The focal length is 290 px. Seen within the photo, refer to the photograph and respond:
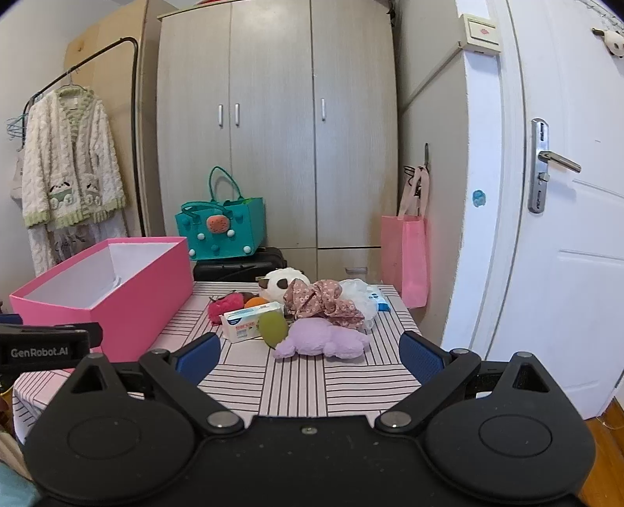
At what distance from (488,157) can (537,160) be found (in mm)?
135

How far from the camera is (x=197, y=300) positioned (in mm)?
512

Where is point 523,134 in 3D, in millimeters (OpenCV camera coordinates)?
(482, -279, 497)

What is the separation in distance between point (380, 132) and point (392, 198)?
295mm

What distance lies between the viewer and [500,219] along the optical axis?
1.853 ft

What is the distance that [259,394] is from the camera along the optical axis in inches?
11.57

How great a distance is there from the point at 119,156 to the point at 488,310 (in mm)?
1702

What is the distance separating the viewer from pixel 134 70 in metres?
0.814

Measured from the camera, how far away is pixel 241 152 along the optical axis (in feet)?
3.813

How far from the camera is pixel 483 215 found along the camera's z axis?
0.576m

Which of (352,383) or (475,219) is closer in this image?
(352,383)

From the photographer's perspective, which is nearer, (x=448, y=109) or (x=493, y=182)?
(x=493, y=182)

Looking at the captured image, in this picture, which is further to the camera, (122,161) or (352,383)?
(122,161)

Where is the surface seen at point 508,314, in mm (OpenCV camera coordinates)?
(511, 150, 623)

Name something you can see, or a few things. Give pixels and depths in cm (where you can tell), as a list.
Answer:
- white door [567, 234]
- purple plush [322, 340]: 34.9 cm
- wardrobe [273, 136]: 114.5 cm
- box [104, 296]
- pink bag [404, 259]: 81.6 cm

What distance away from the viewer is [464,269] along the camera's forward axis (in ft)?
2.035

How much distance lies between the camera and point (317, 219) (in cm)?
125.8

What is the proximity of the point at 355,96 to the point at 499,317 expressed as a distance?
99.5 centimetres
